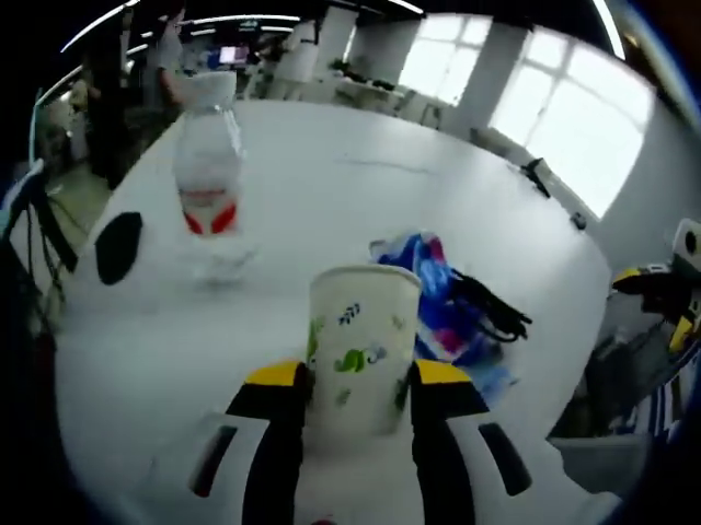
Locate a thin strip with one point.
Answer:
(377, 165)

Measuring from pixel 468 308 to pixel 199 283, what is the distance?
26.5cm

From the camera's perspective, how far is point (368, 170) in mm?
439

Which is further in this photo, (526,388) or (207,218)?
(526,388)

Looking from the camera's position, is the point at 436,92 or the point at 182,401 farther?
the point at 436,92

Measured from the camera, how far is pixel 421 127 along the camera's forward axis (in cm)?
100.1

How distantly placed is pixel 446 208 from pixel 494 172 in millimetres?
695

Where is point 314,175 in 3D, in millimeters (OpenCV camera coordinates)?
(-73, -147, 369)

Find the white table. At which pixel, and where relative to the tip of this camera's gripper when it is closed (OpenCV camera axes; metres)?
[329, 208], offset (-0.038, -0.126, 0.191)

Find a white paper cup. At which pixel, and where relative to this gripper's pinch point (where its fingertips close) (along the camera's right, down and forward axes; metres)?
[362,339], offset (0.004, -0.019, -0.033)

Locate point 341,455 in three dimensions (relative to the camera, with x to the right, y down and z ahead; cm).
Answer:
(-1.3, 14.4, 12.8)

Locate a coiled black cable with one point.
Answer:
[493, 312]

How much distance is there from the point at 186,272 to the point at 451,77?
4.031m

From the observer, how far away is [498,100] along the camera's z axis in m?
1.971

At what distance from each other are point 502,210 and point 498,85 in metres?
2.829

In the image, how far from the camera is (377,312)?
0.094m

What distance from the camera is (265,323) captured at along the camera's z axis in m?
0.185

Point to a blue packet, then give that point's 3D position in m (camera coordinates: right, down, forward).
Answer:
(433, 289), at (0.075, 0.027, 0.223)

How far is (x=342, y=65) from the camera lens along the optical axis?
8.511ft

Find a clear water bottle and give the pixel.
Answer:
(211,175)

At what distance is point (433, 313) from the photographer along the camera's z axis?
0.215 metres

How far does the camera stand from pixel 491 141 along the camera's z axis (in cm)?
197.9

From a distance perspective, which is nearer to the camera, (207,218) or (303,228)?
(207,218)
